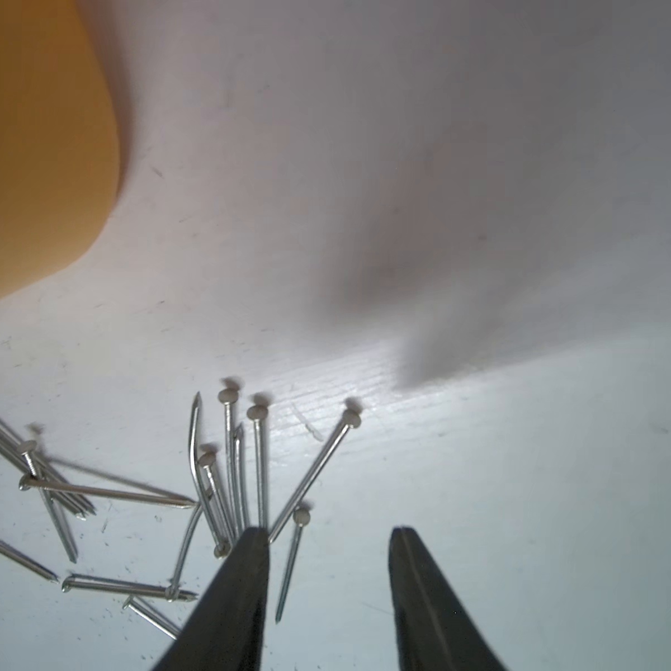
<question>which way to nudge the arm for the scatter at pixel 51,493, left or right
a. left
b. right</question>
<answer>a</answer>
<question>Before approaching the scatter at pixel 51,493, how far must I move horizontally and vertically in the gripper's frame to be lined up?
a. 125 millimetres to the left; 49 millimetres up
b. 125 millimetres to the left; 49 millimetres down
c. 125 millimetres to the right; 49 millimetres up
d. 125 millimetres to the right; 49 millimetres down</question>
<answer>b</answer>
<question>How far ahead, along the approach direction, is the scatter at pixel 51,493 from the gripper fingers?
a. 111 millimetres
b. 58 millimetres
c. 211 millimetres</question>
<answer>b</answer>
